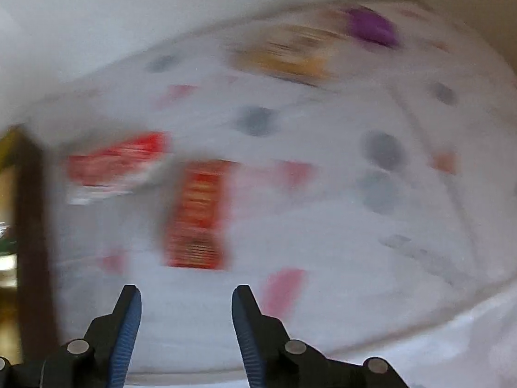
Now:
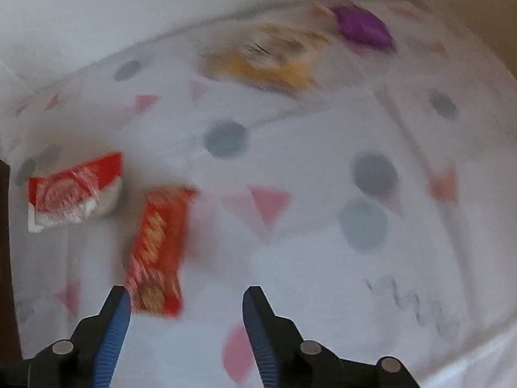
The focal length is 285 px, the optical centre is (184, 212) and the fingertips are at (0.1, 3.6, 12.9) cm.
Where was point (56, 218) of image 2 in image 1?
[98, 191]
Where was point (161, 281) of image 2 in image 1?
[206, 239]
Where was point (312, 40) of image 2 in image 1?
[328, 38]
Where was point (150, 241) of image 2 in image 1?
[193, 206]
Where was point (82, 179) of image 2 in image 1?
[126, 155]
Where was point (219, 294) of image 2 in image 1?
[258, 249]
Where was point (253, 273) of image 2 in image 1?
[284, 232]
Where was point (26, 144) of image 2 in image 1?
[65, 129]
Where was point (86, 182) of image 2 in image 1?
[129, 158]
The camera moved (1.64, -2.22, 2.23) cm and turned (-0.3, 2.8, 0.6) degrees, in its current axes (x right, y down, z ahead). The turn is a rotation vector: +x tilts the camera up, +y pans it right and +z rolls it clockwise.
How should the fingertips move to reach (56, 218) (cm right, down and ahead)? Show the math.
In image 1: (98, 191)
Lens distortion: too large to triangulate
Depth by eye ≈ 19.9 cm
Right of the camera ≈ -9.6 cm
Down from the camera ≈ 0.4 cm
From the fingertips = (right, down, depth) - fingertips = (-9.6, 0.4, 19.9) - (0.1, 3.6, 12.9) = (-9.7, -3.2, 7.0) cm
Is that point where the fingertips would close? no
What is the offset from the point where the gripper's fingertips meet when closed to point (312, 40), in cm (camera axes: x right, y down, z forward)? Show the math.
In image 1: (328, 38)
Lens distortion: too large to triangulate
Depth by eye ≈ 17.5 cm
Right of the camera ≈ 10.0 cm
Down from the camera ≈ -13.3 cm
From the fingertips = (right, down, depth) - fingertips = (10.0, -13.3, 17.5) - (0.1, 3.6, 12.9) = (9.9, -16.9, 4.6) cm
Is that point where the fingertips would close? no
